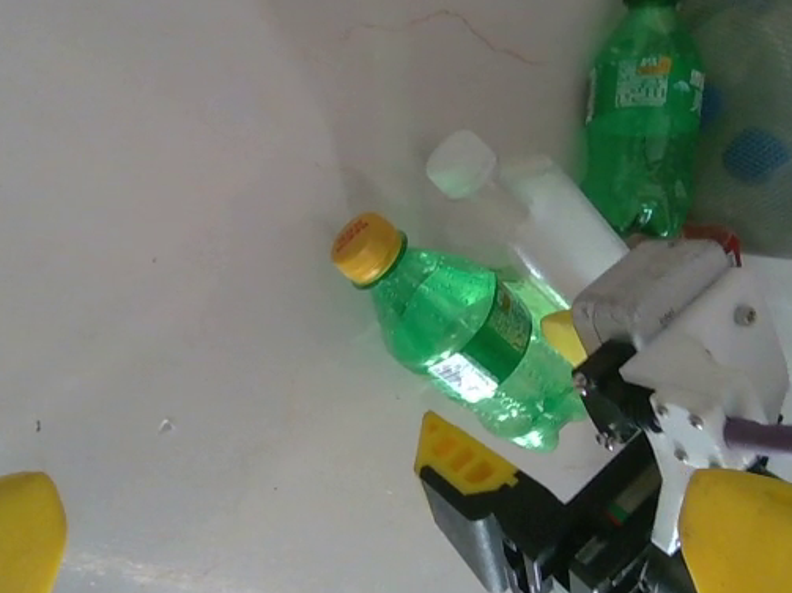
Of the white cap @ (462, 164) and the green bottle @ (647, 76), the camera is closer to the white cap.
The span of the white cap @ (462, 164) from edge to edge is 3.0 cm.
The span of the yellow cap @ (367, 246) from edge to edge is 3.0 cm.
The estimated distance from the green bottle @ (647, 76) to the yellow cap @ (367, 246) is 19.7 cm.
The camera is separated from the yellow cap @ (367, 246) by 26.2 cm.
